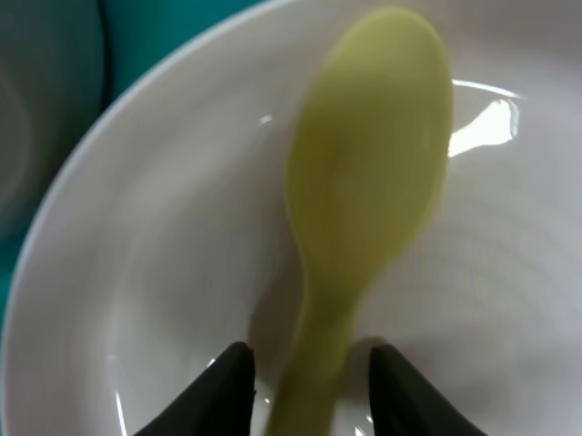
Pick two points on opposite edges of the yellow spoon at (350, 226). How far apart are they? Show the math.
Physical span ≈ 2.8 cm
Edge pixels: (289, 215), (412, 238)
Span in pixels = √((412 − 289)² + (238 − 215)²) = 125 px
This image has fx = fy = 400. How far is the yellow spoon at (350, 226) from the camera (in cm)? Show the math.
Distance = focal length × physical span ÷ span in pixels = 400 × 2.8 ÷ 125 = 9.0 cm
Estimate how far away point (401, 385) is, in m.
0.070
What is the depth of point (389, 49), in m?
0.081
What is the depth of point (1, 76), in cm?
6.0
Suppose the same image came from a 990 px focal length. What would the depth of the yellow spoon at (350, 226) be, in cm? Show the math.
Distance = focal length × physical span ÷ span in pixels = 990 × 2.8 ÷ 125 = 22.2 cm
